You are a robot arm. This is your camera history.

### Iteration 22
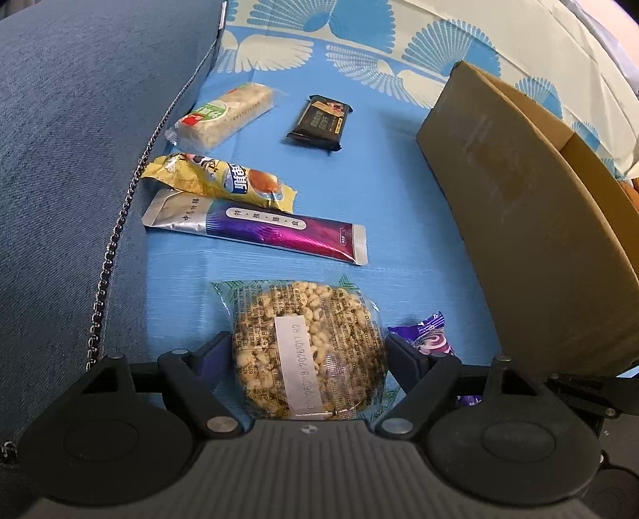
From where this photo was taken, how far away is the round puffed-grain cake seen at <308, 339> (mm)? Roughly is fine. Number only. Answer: 132
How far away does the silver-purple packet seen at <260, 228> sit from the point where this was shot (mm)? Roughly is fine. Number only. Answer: 196
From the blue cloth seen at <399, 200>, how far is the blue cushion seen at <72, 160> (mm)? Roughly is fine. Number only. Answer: 258
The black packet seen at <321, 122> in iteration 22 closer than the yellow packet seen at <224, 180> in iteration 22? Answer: Nope

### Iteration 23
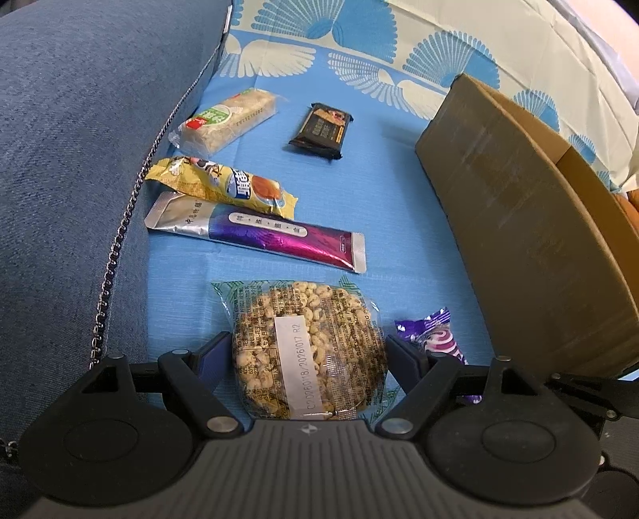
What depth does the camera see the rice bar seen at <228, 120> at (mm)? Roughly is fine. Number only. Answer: 250
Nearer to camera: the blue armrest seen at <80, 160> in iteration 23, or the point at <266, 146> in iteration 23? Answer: blue armrest seen at <80, 160> in iteration 23
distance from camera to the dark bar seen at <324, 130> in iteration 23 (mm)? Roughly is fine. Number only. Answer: 290
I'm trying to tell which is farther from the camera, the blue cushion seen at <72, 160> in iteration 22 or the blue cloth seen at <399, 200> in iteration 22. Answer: blue cloth
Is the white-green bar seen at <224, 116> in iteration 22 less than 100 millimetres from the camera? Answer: Nope
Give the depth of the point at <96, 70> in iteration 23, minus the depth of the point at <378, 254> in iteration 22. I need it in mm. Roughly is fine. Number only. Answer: -137
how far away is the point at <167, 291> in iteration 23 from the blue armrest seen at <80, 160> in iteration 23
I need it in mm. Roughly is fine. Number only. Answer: 101
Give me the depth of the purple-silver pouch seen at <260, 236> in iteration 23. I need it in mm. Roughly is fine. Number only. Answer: 198
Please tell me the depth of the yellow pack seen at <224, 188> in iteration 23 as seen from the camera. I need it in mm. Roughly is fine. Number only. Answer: 205
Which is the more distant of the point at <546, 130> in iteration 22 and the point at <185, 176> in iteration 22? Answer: point at <546, 130> in iteration 22
